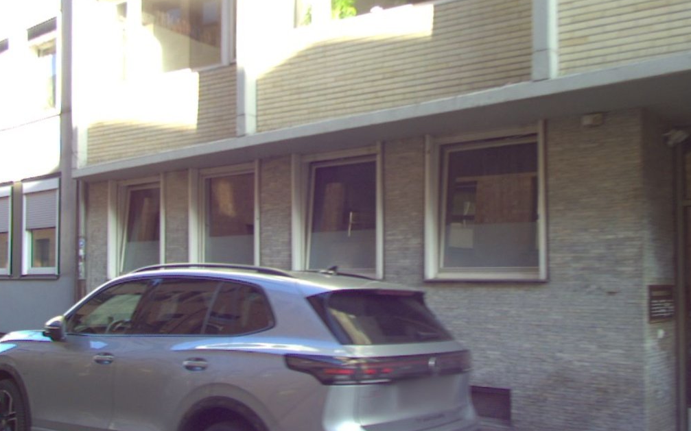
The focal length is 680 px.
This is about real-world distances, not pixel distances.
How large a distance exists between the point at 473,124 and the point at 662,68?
6.38 feet

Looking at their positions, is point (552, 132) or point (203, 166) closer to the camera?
point (552, 132)

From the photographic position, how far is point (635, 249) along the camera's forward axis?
623 centimetres

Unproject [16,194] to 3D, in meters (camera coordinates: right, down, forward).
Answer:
(-5.91, -0.36, 11.96)

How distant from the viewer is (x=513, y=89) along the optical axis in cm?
614

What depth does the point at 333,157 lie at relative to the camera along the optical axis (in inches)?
325

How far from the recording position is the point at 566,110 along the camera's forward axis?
21.7ft

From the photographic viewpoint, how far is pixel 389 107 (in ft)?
23.1

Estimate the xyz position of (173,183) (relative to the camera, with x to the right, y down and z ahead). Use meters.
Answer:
(-2.42, -0.44, 9.55)

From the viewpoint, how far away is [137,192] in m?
10.7

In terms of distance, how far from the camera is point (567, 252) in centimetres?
654

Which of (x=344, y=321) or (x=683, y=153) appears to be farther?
(x=683, y=153)

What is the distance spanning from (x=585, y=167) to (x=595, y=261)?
85 cm

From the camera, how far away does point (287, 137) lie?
7.66 m

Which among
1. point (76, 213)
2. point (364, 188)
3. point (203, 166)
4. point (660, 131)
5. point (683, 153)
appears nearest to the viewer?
point (660, 131)

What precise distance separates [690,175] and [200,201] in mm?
5911

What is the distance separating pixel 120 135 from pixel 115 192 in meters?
0.93

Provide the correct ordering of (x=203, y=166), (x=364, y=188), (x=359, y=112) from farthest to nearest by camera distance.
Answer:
1. (x=364, y=188)
2. (x=203, y=166)
3. (x=359, y=112)

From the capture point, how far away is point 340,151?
26.8 ft

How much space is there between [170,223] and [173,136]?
1191 millimetres

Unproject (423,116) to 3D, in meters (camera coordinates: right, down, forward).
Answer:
(0.74, -0.93, 6.79)

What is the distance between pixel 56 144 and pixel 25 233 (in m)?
1.71

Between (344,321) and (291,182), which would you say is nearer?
(344,321)
